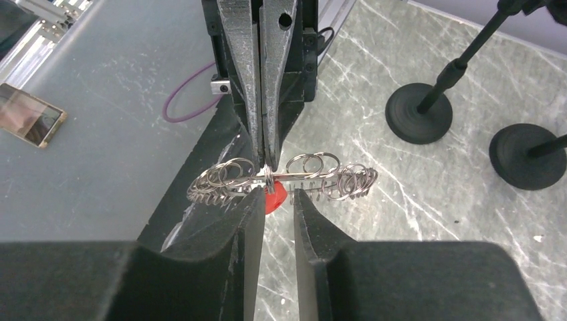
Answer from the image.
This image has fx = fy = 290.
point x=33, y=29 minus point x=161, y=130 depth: 85 mm.
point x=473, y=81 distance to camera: 512 mm.
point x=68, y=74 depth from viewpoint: 571 mm.
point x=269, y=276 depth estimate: 448 mm.
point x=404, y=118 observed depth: 486 mm.
